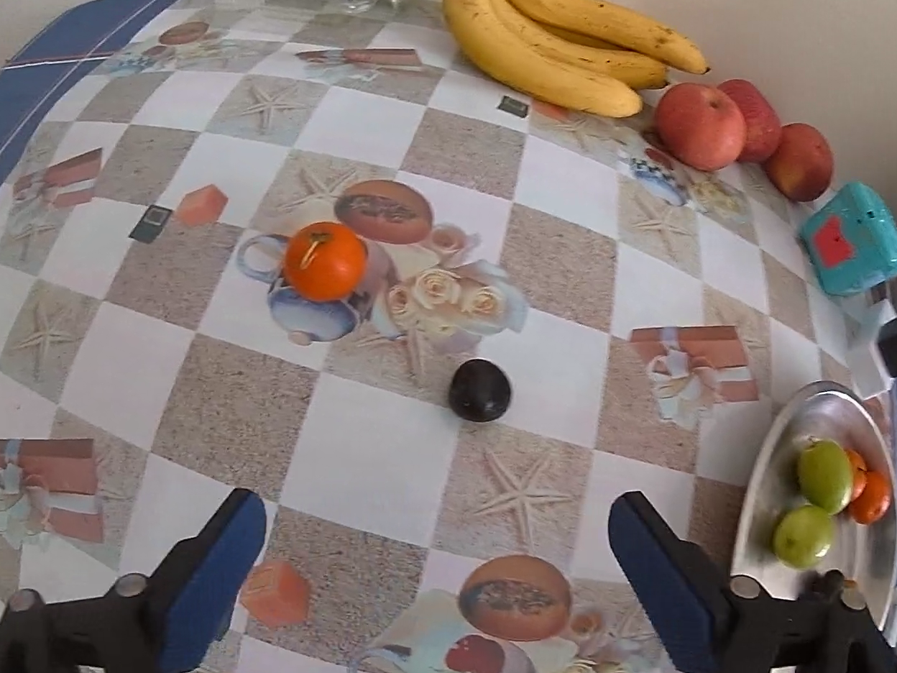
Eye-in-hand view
Query: From the camera's spot, on which side of the small orange at x=323, y=261 should I tell someone to look for the dark fruit at x=480, y=390, left or right?
Result: right
Query: If a sheet were pulled sideways across the picture so it covered the small orange at x=323, y=261 before the dark fruit at x=480, y=390, which side would it come from, left or right?
Result: left
